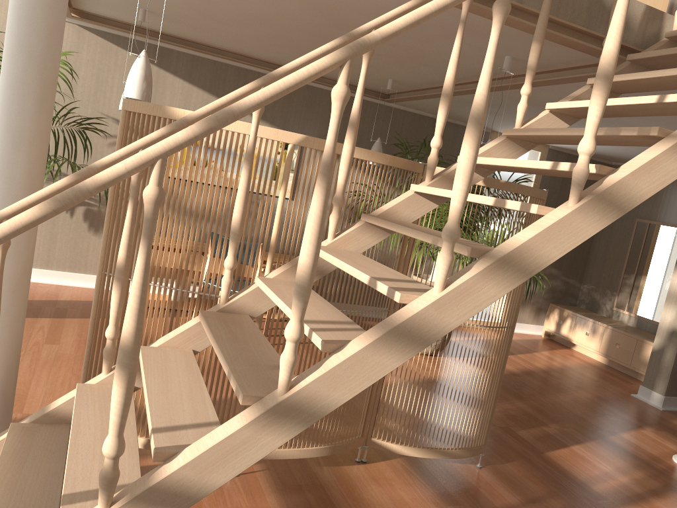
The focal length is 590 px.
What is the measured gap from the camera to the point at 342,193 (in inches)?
101

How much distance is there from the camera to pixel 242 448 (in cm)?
158

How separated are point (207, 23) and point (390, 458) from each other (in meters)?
3.52

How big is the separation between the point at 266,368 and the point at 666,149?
4.88ft

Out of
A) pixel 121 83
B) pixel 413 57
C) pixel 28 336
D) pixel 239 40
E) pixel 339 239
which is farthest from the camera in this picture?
pixel 121 83

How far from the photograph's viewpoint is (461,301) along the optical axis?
1.74 meters

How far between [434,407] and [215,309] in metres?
2.36

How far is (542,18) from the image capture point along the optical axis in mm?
2752

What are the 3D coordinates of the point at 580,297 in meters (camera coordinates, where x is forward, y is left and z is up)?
(7.88, -3.26, -0.58)

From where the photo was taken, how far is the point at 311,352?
2818 mm

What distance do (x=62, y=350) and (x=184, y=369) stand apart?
2166 mm

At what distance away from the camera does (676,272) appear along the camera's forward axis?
215 inches

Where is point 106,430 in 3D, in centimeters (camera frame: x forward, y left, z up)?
(197, 78, -59)

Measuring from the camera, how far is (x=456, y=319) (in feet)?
5.74

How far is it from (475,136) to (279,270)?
3.81ft

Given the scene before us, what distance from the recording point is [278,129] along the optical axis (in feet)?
8.40

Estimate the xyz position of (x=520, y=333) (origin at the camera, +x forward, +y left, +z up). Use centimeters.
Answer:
(761, -237, -103)

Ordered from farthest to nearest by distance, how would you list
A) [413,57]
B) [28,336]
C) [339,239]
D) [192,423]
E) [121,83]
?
[121,83]
[413,57]
[28,336]
[339,239]
[192,423]

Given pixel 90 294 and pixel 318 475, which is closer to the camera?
pixel 318 475

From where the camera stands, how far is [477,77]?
15.1 feet

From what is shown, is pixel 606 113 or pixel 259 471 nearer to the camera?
pixel 606 113

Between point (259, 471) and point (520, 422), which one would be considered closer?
point (259, 471)

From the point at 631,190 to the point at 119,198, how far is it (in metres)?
2.05
